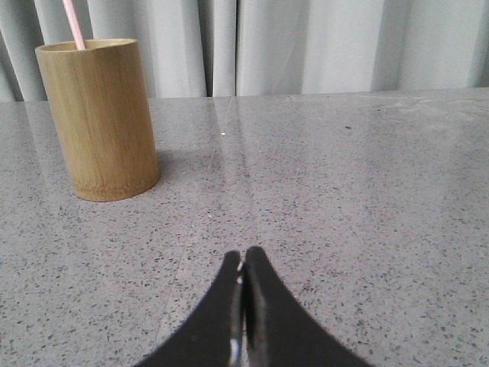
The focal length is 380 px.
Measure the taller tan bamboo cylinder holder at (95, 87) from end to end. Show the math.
True size ≈ 14.8 cm
Edge pixels: (85, 41), (116, 199)
Apparent size = sqrt((116 - 85)^2 + (199 - 41)^2) = 161 px
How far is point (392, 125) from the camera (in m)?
0.486
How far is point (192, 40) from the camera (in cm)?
63.4
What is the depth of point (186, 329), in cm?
7.2
